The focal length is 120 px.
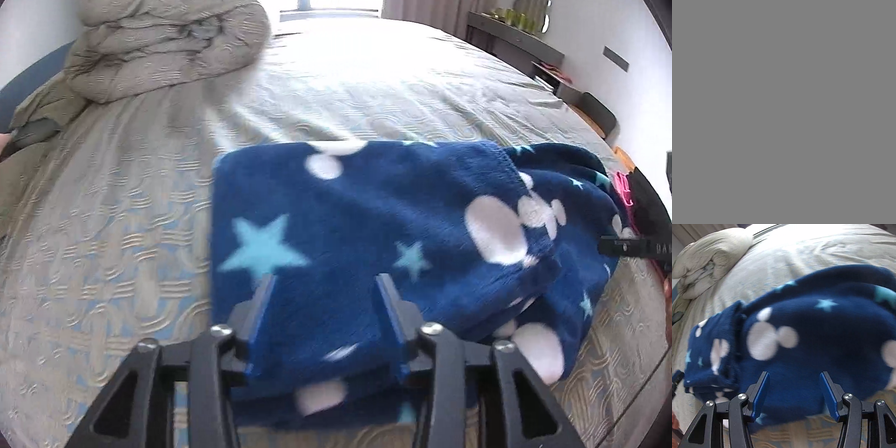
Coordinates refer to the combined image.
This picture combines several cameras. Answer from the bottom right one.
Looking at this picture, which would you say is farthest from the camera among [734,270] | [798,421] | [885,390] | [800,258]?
[734,270]

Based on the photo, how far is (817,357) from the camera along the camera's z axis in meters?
0.132

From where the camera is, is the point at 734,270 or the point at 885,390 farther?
the point at 734,270

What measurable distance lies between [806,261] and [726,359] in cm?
29.1

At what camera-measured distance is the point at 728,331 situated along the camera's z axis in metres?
0.185

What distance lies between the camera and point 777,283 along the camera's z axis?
0.861 ft

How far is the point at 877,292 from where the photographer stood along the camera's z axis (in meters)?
0.105

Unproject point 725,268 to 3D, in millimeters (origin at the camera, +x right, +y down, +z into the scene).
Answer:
(-355, -404, 543)

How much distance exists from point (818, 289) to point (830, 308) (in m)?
0.044

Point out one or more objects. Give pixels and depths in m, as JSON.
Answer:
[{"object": "pants", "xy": [822, 328], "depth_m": 0.131}]

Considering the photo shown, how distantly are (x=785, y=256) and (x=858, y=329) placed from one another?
350mm

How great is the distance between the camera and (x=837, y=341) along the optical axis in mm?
122

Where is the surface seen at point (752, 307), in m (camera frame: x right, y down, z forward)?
(-0.059, -0.053, 0.211)

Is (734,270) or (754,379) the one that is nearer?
(754,379)

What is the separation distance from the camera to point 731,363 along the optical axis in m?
0.173

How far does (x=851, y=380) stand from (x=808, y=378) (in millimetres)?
52

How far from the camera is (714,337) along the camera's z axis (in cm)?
19.4

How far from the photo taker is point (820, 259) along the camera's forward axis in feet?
0.800
